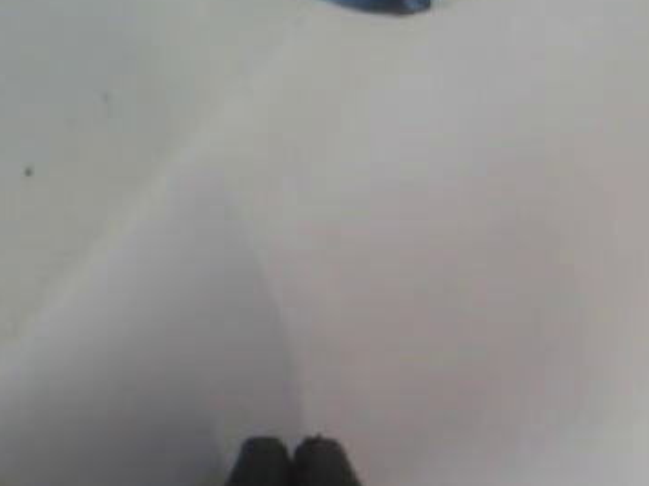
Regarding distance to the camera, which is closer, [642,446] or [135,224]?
[135,224]

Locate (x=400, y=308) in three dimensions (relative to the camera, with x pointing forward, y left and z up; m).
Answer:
(0.134, -0.011, -0.010)

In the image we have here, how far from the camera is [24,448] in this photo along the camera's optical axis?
9.9 centimetres

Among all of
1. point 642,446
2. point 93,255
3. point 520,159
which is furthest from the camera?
point 642,446

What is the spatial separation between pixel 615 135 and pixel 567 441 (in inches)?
2.19

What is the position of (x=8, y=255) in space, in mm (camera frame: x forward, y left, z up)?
(98, 35, -1)

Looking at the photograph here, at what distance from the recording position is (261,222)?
119 mm

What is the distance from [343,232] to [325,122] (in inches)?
0.61

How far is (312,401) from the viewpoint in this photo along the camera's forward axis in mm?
124

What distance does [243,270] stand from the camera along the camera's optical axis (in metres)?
0.117

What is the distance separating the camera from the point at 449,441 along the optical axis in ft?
0.463

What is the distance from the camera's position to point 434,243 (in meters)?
0.139

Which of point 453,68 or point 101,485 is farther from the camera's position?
point 453,68

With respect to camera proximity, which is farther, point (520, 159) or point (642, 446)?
point (642, 446)

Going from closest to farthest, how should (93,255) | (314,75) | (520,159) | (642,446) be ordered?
(93,255) → (314,75) → (520,159) → (642,446)

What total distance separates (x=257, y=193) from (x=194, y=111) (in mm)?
14

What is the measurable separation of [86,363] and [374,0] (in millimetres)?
52

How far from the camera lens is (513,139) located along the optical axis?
150 millimetres

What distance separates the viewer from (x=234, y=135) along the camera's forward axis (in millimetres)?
116

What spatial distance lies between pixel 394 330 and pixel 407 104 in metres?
0.034

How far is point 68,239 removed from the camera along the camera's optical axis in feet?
0.335

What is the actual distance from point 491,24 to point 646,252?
5.7 cm

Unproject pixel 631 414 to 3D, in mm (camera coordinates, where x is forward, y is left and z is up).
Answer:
(171, -57, -32)
